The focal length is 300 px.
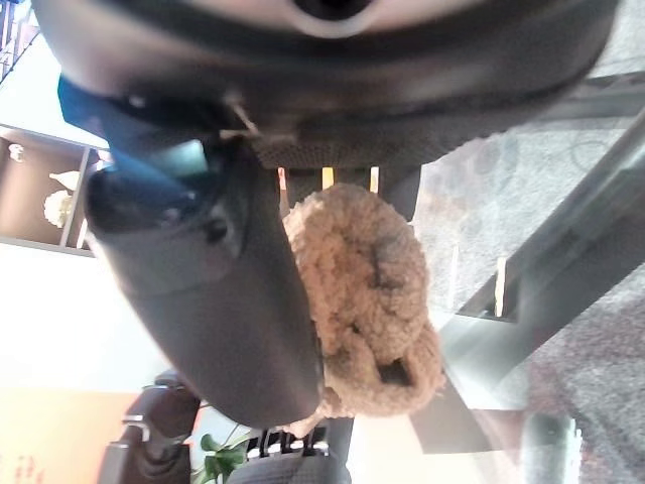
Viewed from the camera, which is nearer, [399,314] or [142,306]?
[142,306]

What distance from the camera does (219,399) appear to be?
2.86 inches

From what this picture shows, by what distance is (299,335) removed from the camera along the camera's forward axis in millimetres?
71

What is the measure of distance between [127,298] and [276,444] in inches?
7.13

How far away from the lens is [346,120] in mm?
54

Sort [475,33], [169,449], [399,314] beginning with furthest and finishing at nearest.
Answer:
1. [169,449]
2. [399,314]
3. [475,33]

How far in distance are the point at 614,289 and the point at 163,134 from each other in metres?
0.274

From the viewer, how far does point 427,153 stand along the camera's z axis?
67mm

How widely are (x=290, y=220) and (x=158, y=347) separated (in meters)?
0.042

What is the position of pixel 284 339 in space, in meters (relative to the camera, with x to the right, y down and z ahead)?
(-0.009, 0.020, 0.068)

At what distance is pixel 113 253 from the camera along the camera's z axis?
0.049 m

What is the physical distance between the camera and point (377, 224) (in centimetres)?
8.0

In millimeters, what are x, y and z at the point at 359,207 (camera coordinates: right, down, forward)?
(10, -11, 80)

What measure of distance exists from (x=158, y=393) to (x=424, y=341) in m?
0.143

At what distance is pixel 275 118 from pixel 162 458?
0.585ft

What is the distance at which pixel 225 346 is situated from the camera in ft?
0.203

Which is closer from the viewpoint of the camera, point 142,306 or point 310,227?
point 142,306

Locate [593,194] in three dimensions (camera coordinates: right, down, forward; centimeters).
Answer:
(18.7, -3.9, 21.1)

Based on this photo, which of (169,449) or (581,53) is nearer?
(581,53)

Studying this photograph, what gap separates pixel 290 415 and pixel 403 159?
71mm

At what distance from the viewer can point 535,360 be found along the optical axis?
0.241 meters

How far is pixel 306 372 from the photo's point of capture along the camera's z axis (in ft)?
0.249

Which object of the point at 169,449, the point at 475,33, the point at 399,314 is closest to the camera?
the point at 475,33
